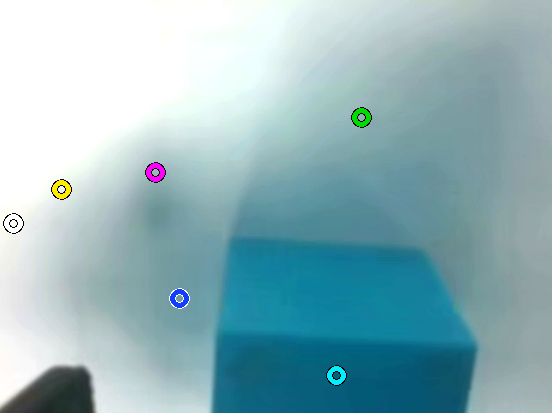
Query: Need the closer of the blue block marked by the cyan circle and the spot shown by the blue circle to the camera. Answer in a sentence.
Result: Weighing the blue block marked by the cyan circle against the spot shown by the blue circle for camera distance, the nearer is the blue block marked by the cyan circle.
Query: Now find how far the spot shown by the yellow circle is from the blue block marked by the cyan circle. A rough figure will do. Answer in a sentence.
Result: The direct distance between the blue block marked by the cyan circle and the spot shown by the yellow circle works out to 7 cm.
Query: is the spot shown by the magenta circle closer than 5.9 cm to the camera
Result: Nope
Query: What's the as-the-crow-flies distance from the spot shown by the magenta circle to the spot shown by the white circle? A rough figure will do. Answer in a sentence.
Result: The vector from the spot shown by the magenta circle to the spot shown by the white circle has a length of 3 cm.
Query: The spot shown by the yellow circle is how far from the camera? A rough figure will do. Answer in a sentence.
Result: The spot shown by the yellow circle appears at a camera distance of 15 cm.
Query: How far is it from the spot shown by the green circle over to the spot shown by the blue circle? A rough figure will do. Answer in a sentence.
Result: The distance from the spot shown by the green circle to the spot shown by the blue circle is 5 cm.
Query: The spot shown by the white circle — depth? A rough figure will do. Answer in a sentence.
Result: From the lens, the spot shown by the white circle is about 15 cm away.
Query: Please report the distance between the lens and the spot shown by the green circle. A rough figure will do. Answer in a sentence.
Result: Relative to the camera, the spot shown by the green circle sits at a depth of 14 cm.
